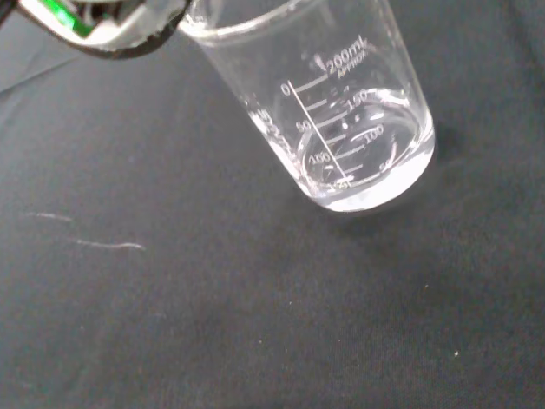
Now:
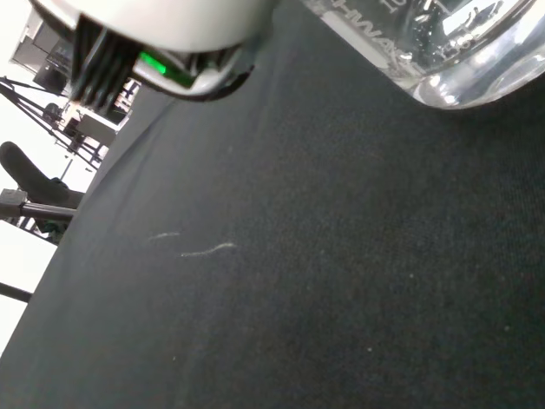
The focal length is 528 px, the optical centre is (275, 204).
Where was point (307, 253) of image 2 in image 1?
[214, 271]
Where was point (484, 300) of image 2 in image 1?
[330, 324]
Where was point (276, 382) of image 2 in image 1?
[188, 354]
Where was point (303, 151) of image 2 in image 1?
[210, 191]
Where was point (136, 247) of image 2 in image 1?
[11, 217]
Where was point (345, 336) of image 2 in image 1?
[243, 331]
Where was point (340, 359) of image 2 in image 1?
[239, 345]
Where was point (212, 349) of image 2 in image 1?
[124, 325]
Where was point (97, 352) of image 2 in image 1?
out of view
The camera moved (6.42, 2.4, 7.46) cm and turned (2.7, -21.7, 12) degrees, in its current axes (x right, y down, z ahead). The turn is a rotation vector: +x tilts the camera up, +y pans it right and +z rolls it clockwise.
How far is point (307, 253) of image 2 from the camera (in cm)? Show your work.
Same point in image 1: (214, 271)
Lens distortion: small
Corrected for the turn = (214, 271) rotated by (-2.7, 21.7, -12) degrees = (435, 289)
Disparity in x = 435 − 307 = 128 px
Pixels from centre = 435 − 275 = 160 px
Depth = (focal length × move right − pixels from centre × move ahead) ÷ disparity = (528 × 6.42 − 160 × 7.46) ÷ 128 = (3389.76 − 1193.6) ÷ 128 = 2196.16 ÷ 128 = 17.2 cm
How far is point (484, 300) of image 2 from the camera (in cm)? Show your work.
Same point in image 1: (330, 324)
Lens distortion: small
Corrected for the turn = (330, 324) rotated by (-2.7, 21.7, -12) degrees = (584, 329)
Disparity in x = 584 − 484 = 100 px
Pixels from centre = 584 − 275 = 309 px
Depth = (focal length × move right − pixels from centre × move ahead) ÷ disparity = (528 × 6.42 − 309 × 7.46) ÷ 100 = (3389.76 − 2305.14) ÷ 100 = 1084.62 ÷ 100 = 10.8 cm
